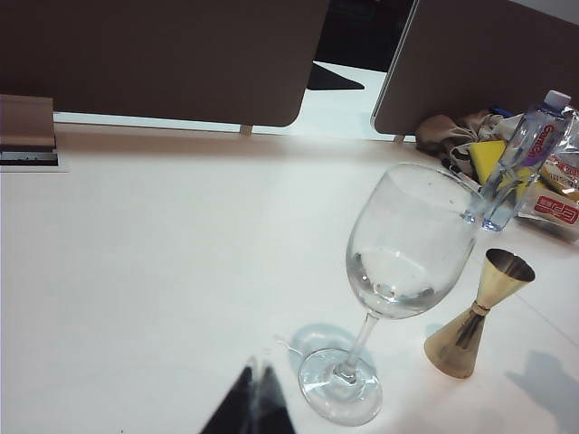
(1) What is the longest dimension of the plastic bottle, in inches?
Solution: Around 9.3 in
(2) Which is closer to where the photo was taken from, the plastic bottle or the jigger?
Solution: The jigger
